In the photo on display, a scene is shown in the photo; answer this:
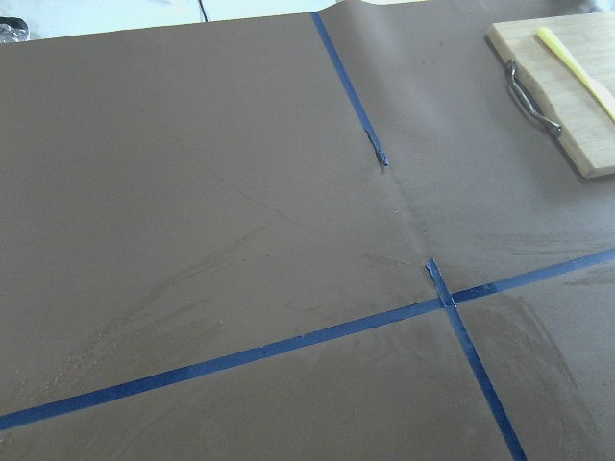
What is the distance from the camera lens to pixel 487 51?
1.861 ft

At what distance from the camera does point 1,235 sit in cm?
37.9

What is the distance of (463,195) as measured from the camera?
0.45 meters

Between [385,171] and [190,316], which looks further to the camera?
[385,171]

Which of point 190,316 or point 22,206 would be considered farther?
point 22,206

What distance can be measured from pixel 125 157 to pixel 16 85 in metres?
0.15

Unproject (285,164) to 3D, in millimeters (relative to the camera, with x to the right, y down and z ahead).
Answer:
(-22, -69, 448)

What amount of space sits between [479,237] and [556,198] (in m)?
0.11

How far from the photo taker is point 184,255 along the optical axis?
388mm

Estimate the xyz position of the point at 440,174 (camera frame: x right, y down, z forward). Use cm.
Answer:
(13.7, -6.1, 46.4)

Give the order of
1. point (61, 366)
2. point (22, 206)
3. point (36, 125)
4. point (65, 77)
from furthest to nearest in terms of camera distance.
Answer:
point (65, 77) → point (36, 125) → point (22, 206) → point (61, 366)

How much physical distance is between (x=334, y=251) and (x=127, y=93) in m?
0.28

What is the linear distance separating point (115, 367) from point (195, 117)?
25.7cm

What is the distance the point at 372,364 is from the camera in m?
0.36

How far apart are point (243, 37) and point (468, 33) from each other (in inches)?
11.44

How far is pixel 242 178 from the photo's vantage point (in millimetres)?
434

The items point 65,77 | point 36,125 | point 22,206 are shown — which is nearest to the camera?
point 22,206

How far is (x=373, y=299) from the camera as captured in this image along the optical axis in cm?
38.8

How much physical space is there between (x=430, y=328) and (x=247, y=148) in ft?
0.81

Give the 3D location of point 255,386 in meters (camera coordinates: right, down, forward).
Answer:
(-0.041, 0.118, 0.343)

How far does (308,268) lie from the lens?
39.5cm

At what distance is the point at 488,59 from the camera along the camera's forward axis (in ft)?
1.84

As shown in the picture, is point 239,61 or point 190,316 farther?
point 239,61
